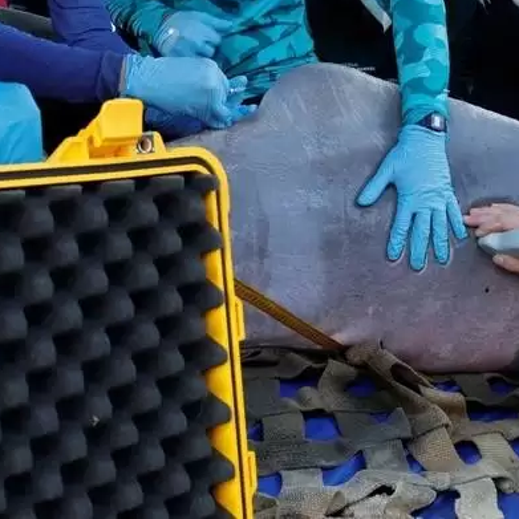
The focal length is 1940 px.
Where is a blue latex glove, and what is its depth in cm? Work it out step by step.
Location: (418, 197)
Edges: (410, 126), (425, 267)
Size in pixels = sqrt((425 - 410)**2 + (267 - 126)**2) = 142 px
Actual size ~ 18.5 cm
Depth = focal length * actual size / size in pixels = 1940 * 18.5 / 142 = 252.7 cm
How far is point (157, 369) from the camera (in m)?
1.751
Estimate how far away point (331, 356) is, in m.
2.487
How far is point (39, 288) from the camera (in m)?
1.697
